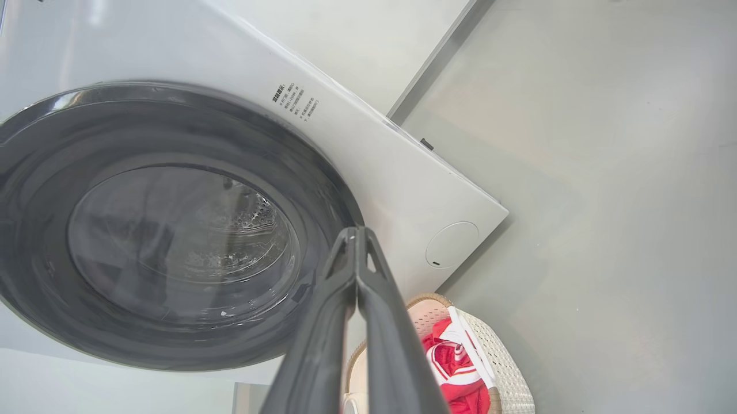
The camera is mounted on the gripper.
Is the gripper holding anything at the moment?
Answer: No, the gripper doesn't appear to be holding anything.
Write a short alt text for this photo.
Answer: A gripper points down past the round door of a white washing machine, with a basket of red and white fabric nearby.
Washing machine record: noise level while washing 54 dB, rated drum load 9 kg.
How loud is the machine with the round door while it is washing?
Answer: Its noise level while washing is 54 dB.
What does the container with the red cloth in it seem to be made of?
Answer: It seems to be made of light-coloured plastic with small holes in its side.
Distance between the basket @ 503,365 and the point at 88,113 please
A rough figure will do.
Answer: 58 cm
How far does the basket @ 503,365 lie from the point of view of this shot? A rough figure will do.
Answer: 40 cm
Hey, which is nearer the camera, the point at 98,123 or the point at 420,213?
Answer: the point at 98,123
